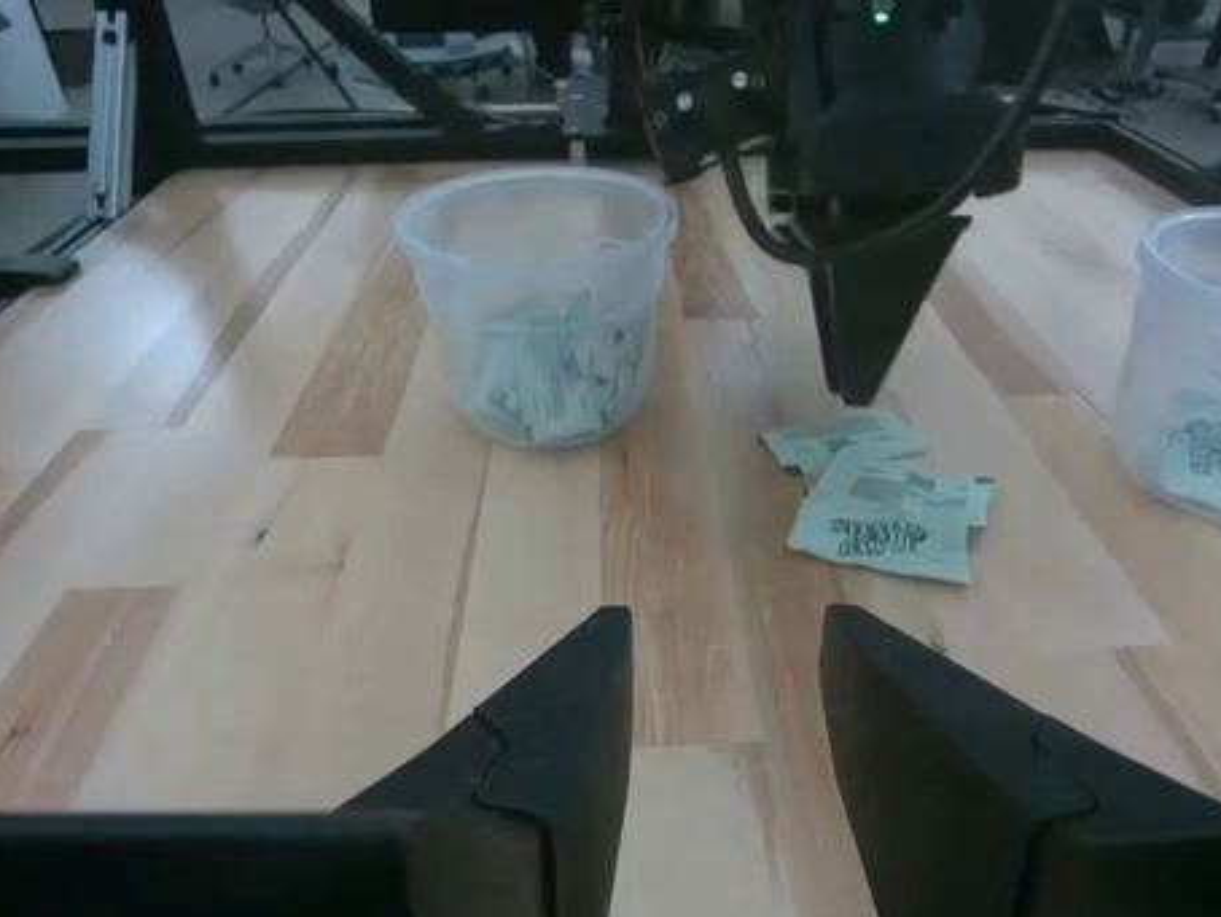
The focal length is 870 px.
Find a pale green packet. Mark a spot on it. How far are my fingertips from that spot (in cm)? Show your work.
Where the fingertips would meet: pixel (731, 635), depth ≈ 10.9 cm
Pale green packet: pixel (808, 445), depth ≈ 35.7 cm
Forward = object depth − fingertip depth = 35.7 − 10.9 = 24.8 cm
Right of the fingertips ≈ 5.5 cm
Down from the fingertips ≈ -3.6 cm
Total distance = √(forward² + right² + down²) = √(24.8² + 5.5² + (-3.6)²) = 25.7 cm
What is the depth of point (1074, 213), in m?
0.577
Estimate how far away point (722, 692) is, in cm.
25.4
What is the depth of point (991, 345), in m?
0.426
